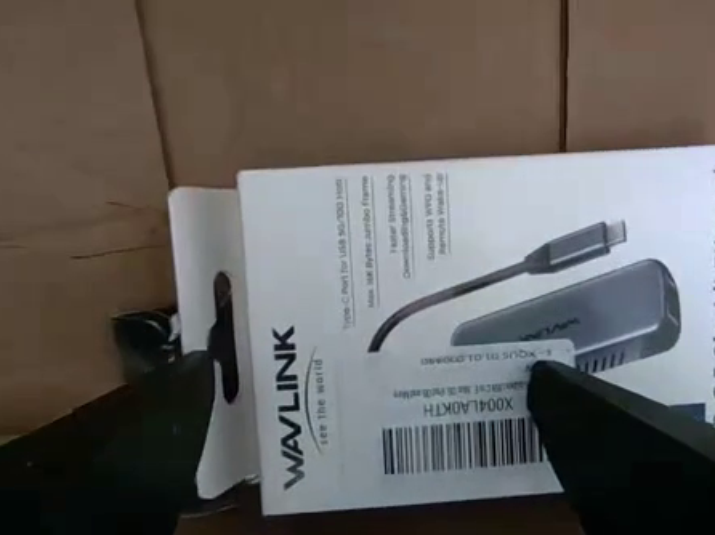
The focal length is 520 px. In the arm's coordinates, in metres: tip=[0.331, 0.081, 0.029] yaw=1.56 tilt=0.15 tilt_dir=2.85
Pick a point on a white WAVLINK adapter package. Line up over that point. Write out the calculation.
White WAVLINK adapter package: at (483, 321)
Going straight down, the gripper lands at: (374, 384)
Error right in the picture ≈ 0.023 m
Error up in the picture ≈ 0.013 m
Picture right, in the arm's axes = (cos(yaw), sin(yaw)) = (cos(1.56), sin(1.56)) = (0.011, 1.000)
Picture up, in the arm's axes = (-sin(yaw), cos(yaw)) = (-1.000, 0.011)
Move = error right × picture right + error up × picture up = 0.023 × (0.011, 1.000) + 0.013 × (-1.000, 0.011) = (-0.013, 0.023) m
New position = tip + move = (0.331, 0.081) + (-0.013, 0.023) = (0.318, 0.104) m
Length of the move = √((-0.013)² + 0.023²) = 0.026 m
Lined up already (within 0.02 m)? 0.026 ≥ 0.02, so no
